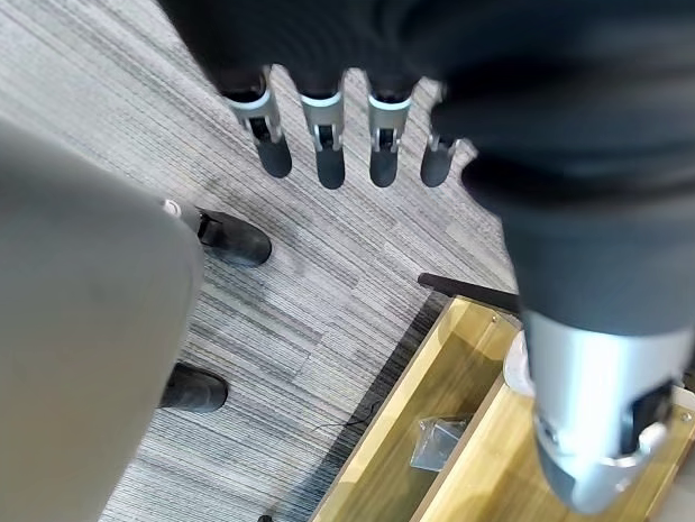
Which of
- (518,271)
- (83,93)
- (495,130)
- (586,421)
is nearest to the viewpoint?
(495,130)

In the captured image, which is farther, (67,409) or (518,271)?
(67,409)

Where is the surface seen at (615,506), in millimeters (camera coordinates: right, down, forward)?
(339, 311, 422)

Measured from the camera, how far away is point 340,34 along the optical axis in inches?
2.68

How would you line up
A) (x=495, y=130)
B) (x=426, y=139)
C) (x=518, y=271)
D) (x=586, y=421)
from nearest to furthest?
(x=495, y=130), (x=518, y=271), (x=586, y=421), (x=426, y=139)

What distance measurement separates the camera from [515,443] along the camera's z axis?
426mm

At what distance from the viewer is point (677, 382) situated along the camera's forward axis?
108 mm

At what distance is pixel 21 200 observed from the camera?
0.422 feet

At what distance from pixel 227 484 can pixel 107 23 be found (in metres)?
0.755

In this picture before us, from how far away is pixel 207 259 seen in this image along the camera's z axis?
1.908ft

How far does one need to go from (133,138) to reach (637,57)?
631 millimetres

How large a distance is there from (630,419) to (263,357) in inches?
22.74

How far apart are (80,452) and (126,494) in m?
0.563

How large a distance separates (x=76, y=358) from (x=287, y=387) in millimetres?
531

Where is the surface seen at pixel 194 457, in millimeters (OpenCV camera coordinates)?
(-263, 339, 597)

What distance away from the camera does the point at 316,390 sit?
0.660m

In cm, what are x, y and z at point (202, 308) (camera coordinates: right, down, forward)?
(-24.1, 7.9, 58.6)

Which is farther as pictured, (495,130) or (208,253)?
(208,253)

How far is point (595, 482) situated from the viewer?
0.147 metres

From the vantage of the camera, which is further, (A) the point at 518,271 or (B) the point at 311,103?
(B) the point at 311,103

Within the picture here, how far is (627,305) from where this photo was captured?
8.4 centimetres

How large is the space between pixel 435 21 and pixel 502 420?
0.461 m

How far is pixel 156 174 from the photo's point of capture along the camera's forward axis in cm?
55.8
